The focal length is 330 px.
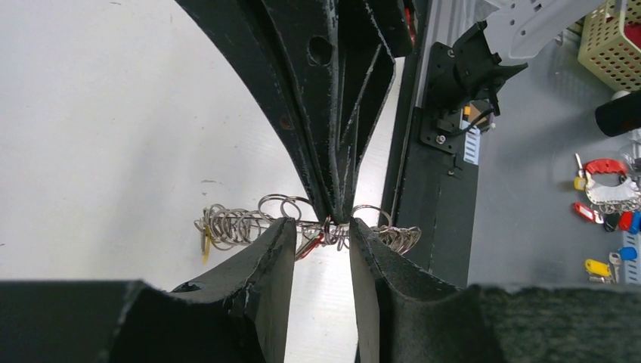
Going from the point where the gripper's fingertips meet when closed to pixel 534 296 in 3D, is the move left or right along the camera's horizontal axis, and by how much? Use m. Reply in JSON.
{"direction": "right", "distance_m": 0.023}

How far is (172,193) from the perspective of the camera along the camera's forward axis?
0.394 meters

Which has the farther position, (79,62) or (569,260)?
(569,260)

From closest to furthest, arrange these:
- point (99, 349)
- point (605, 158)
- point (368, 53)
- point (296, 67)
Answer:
point (99, 349) < point (296, 67) < point (368, 53) < point (605, 158)

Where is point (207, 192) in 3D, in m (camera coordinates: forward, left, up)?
(0.406, 0.145, -0.011)

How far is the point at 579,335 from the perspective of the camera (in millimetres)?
30

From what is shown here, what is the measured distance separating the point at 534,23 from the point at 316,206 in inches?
14.18

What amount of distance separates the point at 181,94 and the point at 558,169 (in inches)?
25.32

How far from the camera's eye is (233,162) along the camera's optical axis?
0.424 meters

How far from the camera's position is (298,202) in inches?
17.09

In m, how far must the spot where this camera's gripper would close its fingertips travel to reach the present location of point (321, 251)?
0.289

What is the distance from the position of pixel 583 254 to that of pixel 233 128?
0.618 m

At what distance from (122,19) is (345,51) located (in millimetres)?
428

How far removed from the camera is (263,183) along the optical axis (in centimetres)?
42.9

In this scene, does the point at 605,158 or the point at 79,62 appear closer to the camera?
the point at 79,62

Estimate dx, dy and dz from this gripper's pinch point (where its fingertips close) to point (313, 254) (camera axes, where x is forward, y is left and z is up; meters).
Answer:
(0.276, 0.014, -0.073)

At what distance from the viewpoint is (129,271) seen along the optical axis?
362 mm

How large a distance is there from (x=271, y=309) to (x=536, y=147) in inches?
25.77

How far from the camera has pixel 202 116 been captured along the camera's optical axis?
426mm

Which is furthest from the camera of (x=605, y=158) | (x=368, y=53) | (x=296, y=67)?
(x=605, y=158)

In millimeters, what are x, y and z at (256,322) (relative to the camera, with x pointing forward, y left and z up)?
(62, 13, -26)

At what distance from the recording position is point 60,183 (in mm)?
362

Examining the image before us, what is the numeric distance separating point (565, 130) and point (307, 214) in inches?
21.23

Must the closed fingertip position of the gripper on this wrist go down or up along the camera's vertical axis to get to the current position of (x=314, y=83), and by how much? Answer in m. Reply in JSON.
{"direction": "up", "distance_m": 0.054}

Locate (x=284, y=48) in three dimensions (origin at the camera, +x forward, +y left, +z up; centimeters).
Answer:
(10.9, 1.4, 4.5)

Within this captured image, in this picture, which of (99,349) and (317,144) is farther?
(317,144)

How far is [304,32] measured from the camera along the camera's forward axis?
103 millimetres
